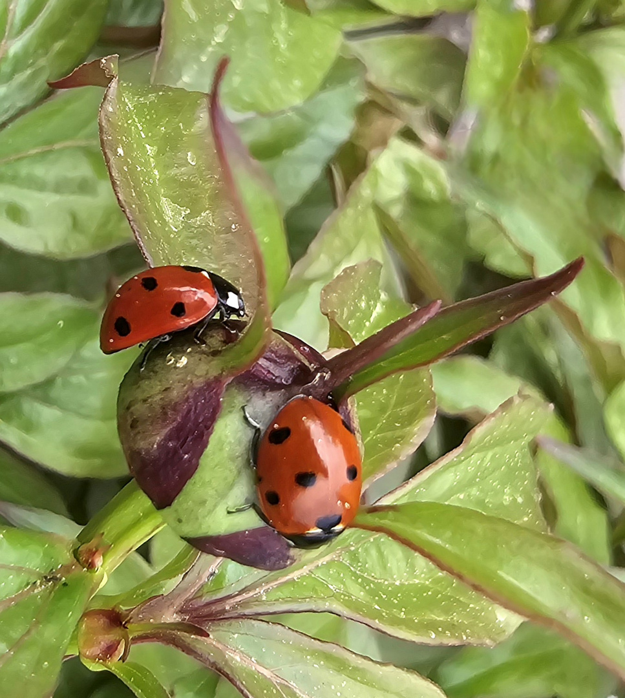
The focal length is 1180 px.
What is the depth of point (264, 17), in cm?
7.5
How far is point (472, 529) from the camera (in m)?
0.05
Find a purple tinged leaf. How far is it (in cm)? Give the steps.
Position in the image: (183, 190)
Edges: (116, 79), (263, 345)
Size in pixels = sqrt((263 - 116)**2 + (345 - 79)**2) = 304 px
Real size ~ 1.3 cm
Depth = focal length * real size / size in pixels = 1180 * 1.3 / 304 = 5.0 cm
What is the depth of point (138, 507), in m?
0.06
